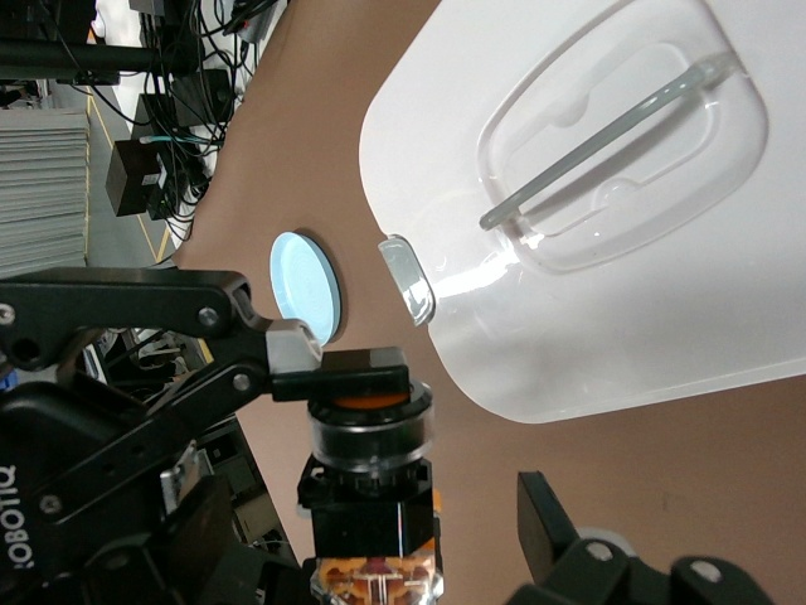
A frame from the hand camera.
Where does the orange switch at 372,435 sit relative to the end effector, in its frame, along all three axes?
=> I'd say 0.2 cm left, 0.9 cm up and 1.8 cm forward.
